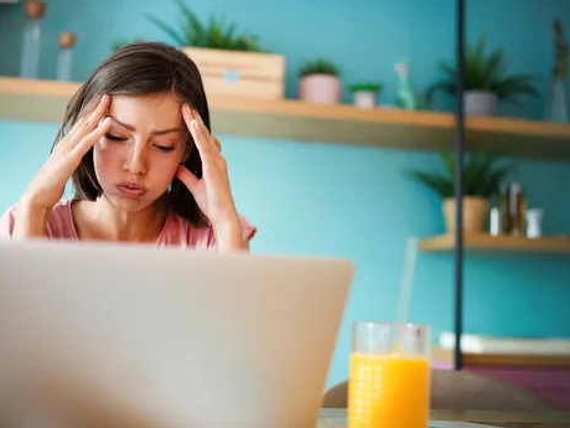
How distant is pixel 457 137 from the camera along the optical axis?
224 centimetres

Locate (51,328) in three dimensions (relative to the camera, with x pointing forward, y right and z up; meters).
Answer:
(0.48, -0.17, -0.08)

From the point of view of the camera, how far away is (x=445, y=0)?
2.64m

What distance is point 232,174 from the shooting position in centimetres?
239

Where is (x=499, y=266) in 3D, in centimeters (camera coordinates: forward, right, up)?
(259, 80, -19)

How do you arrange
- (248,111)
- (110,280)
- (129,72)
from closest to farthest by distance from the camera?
1. (110,280)
2. (129,72)
3. (248,111)

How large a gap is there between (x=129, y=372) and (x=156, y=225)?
37.5 inches

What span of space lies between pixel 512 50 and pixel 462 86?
57 centimetres

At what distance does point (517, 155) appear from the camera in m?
2.63

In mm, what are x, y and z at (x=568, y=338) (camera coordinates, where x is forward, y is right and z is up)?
(2558, 1035, -454)

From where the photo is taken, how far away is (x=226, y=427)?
0.55 m

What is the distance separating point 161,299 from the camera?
49 centimetres

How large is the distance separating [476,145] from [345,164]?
48 cm

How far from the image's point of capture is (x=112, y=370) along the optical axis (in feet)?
1.65

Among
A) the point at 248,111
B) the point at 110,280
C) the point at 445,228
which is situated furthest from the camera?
the point at 445,228

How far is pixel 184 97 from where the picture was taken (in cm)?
123

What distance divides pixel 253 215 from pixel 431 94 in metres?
0.81

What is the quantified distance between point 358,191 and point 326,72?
45 centimetres

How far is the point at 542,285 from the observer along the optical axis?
8.60ft

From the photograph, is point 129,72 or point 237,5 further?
point 237,5

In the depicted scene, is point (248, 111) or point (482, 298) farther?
point (482, 298)

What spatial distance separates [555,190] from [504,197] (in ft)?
1.33

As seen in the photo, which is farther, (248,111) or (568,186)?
(568,186)
